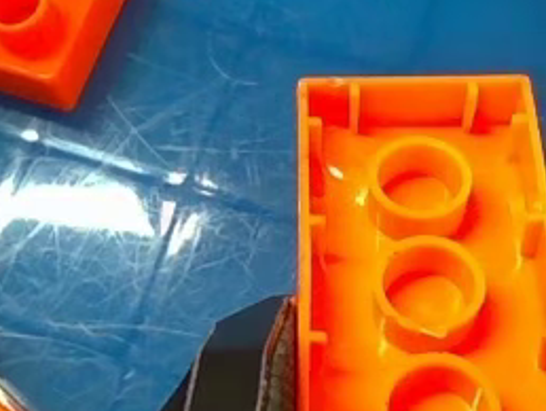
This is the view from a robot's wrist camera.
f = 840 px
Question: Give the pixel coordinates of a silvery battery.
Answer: This photo doesn't show any silvery battery.

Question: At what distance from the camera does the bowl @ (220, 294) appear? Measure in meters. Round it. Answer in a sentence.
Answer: I can't answer that: there isn't a bowl in the photo.

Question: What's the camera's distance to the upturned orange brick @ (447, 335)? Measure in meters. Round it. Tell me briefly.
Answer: Approximately 0.09 m.

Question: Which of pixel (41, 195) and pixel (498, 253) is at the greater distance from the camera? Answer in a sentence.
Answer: Pixel (41, 195) sits farther back.

